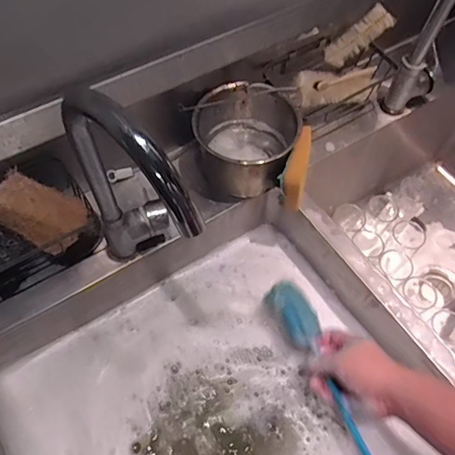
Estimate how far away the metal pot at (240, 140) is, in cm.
67.2
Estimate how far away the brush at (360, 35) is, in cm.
72.3
